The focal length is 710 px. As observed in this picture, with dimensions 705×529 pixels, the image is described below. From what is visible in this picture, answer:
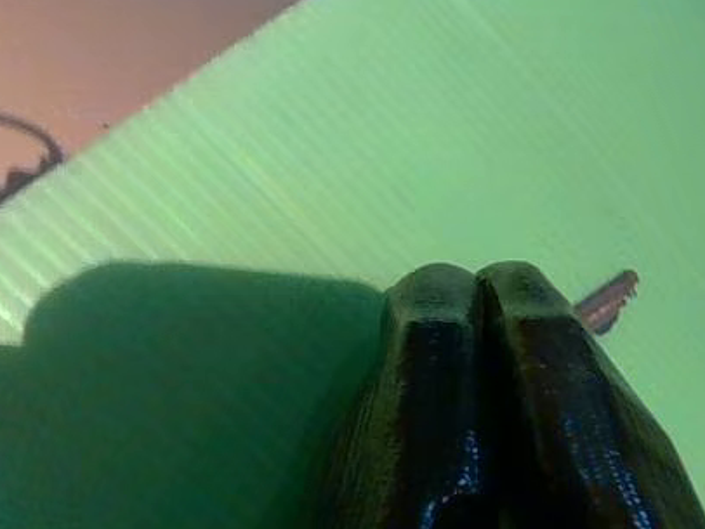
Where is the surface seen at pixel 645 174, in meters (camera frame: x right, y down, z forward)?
(0.059, -0.018, 0.134)

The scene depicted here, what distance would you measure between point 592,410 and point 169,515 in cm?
5.2

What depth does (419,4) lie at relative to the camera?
12.1 centimetres

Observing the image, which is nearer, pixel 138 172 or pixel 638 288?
pixel 138 172

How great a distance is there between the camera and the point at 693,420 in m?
0.12

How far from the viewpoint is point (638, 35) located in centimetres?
14.4

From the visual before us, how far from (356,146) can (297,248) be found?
20mm

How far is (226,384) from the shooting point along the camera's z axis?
9.2cm

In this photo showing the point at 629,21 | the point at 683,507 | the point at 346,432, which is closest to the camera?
the point at 683,507

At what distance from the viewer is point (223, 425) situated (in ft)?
0.30

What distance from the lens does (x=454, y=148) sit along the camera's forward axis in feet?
0.38

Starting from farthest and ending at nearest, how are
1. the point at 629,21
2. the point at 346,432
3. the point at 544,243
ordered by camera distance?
the point at 629,21 > the point at 544,243 > the point at 346,432

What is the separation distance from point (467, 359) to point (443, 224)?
0.04 metres

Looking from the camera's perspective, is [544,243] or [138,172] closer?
[138,172]

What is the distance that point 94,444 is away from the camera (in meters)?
0.09

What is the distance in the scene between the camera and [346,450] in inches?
3.00

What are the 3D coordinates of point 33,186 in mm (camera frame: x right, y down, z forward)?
(-40, -10, 90)

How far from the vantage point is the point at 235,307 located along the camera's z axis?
3.75 inches

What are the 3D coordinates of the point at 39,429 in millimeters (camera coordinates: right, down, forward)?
(-36, 19, 84)

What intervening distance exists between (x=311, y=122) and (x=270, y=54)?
0.01 m

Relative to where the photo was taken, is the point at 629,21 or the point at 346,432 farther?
the point at 629,21

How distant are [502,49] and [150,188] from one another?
2.76 inches
